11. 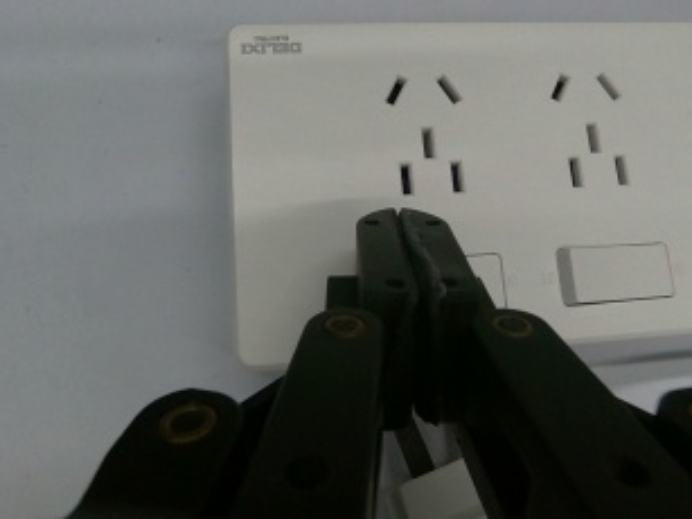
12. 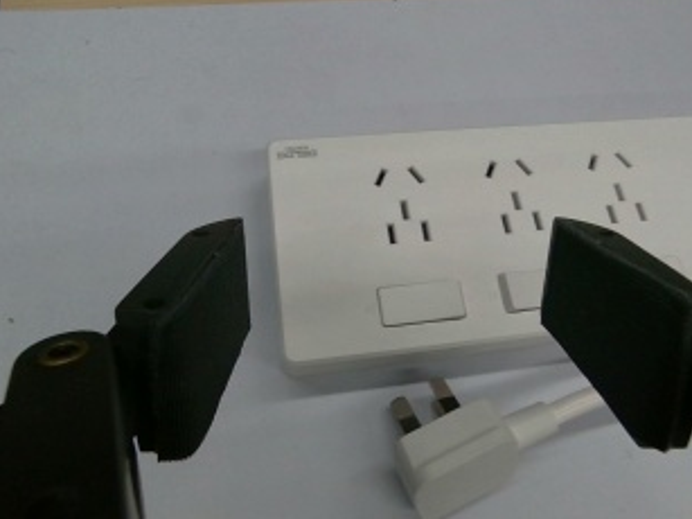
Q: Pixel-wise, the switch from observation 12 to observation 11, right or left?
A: right
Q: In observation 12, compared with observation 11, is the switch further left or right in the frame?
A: left
